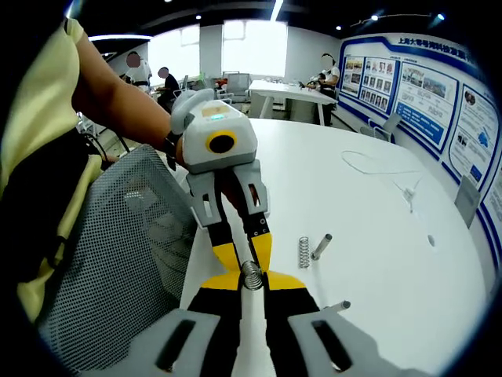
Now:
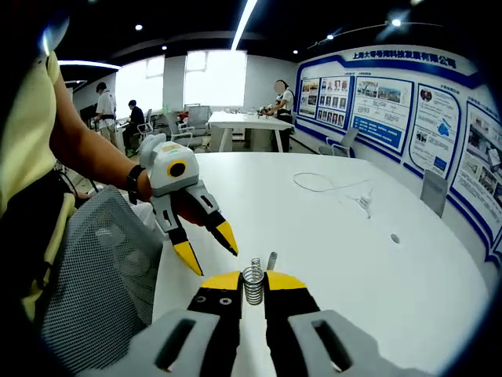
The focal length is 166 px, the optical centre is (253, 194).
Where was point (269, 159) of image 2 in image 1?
[316, 132]
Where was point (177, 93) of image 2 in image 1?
[215, 61]
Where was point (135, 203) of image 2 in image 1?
[173, 167]
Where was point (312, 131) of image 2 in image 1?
[354, 110]
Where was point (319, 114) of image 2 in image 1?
[362, 93]
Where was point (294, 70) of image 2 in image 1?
[337, 45]
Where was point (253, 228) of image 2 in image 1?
[302, 202]
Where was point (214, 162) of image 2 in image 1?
[260, 129]
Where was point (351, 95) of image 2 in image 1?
[395, 80]
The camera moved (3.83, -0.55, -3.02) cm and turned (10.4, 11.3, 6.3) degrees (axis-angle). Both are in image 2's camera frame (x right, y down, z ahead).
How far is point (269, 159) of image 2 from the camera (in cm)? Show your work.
Same point in image 1: (316, 132)
Lens distortion: too large to triangulate
Depth by eye ≈ 77.0 cm
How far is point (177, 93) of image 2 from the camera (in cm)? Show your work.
Same point in image 1: (215, 61)
Lens distortion: too large to triangulate
Depth by eye ≈ 349.5 cm
